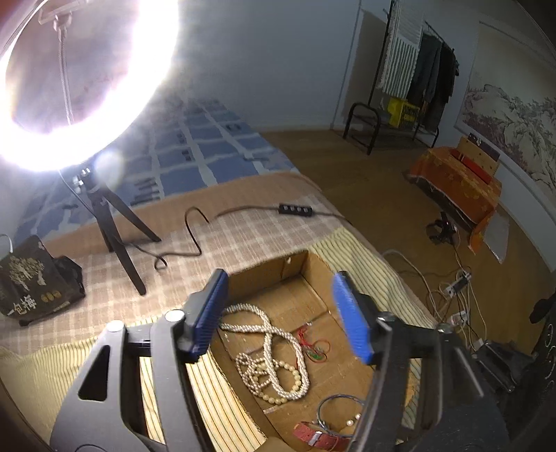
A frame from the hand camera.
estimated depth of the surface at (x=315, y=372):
0.223 m
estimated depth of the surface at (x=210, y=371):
0.212 m
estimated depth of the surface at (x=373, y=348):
0.061 m
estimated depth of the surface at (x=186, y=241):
0.362 m
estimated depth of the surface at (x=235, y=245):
0.371 m
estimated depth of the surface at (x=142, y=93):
0.160 m
